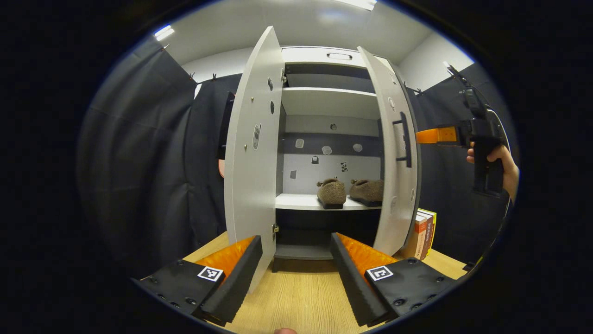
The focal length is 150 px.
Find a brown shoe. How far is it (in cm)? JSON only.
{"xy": [332, 190], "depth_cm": 40.6}
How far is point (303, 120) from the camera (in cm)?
69.3
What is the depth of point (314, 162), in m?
0.70
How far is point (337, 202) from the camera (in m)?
0.40
